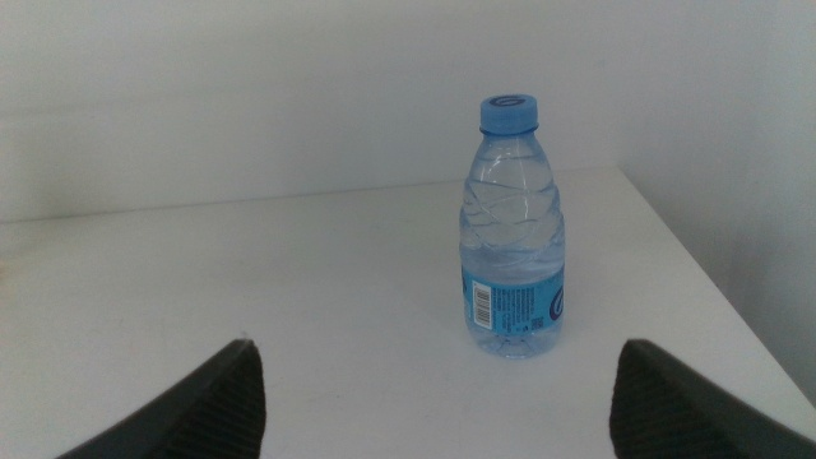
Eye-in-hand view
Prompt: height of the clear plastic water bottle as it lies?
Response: It's 16.6 cm tall.

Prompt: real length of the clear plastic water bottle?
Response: Probably 16.8 cm.

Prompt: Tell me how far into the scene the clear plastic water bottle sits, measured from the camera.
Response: About 33.7 cm from the camera.

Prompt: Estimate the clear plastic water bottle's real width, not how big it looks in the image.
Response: 6.2 cm

